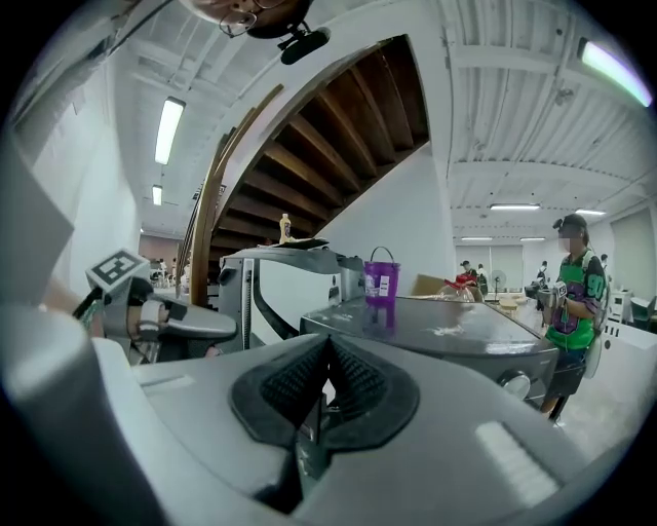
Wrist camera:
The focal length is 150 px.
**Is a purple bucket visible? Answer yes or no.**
yes

